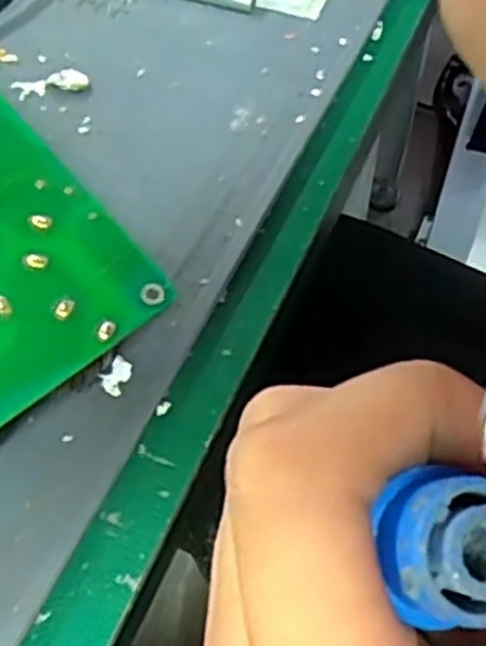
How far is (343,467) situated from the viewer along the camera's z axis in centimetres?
9.3

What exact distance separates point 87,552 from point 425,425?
0.429ft

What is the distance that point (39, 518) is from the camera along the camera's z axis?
0.206m

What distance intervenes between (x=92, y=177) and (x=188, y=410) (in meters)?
0.095

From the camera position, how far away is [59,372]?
20.0 centimetres

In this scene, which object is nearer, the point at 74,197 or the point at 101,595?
the point at 101,595

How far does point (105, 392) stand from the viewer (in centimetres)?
22.7

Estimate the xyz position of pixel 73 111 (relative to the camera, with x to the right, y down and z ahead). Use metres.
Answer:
(-0.061, -0.076, 0.294)

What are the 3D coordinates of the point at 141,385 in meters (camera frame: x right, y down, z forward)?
(-0.029, 0.018, 0.229)

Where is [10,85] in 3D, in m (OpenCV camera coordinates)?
(-0.085, -0.087, 0.299)

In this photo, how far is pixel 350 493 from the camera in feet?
0.303

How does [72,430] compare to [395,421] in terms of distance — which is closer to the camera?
[395,421]

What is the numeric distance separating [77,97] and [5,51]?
37 millimetres

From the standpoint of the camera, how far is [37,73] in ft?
0.993

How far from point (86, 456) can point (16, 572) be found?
3.5 cm

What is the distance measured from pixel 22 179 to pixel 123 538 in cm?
10.0

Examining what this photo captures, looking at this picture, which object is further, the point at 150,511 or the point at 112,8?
the point at 112,8

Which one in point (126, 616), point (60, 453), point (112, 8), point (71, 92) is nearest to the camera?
point (126, 616)

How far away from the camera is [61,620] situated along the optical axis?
0.195 metres

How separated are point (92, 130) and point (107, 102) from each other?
0.054 ft

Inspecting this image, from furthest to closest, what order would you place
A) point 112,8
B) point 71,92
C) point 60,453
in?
point 112,8 → point 71,92 → point 60,453

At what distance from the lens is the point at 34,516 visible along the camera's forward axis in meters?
0.207

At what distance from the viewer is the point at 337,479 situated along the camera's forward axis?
0.092m
